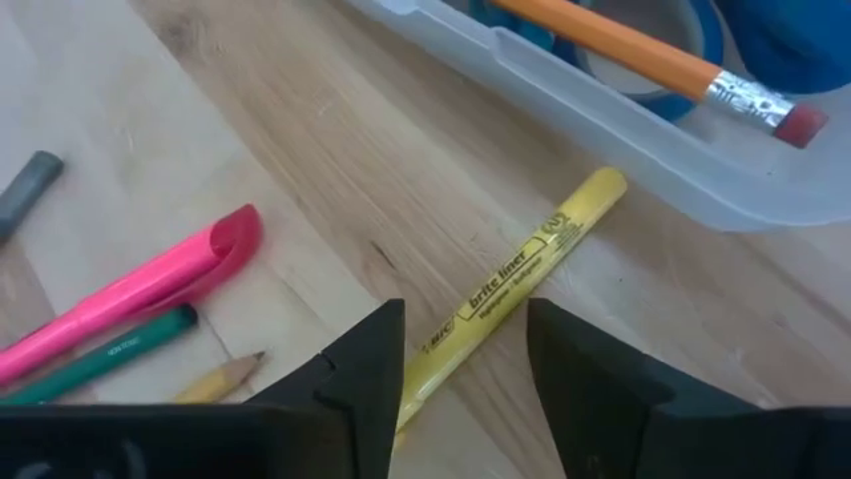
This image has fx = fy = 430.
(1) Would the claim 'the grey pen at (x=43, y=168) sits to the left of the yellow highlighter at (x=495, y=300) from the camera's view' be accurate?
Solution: yes
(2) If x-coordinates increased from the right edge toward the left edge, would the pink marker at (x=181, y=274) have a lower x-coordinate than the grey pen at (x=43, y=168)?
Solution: yes
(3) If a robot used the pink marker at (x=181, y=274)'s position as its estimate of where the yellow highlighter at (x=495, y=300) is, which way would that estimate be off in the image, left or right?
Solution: left
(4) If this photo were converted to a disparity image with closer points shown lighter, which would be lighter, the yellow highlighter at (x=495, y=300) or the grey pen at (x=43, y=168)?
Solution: the yellow highlighter
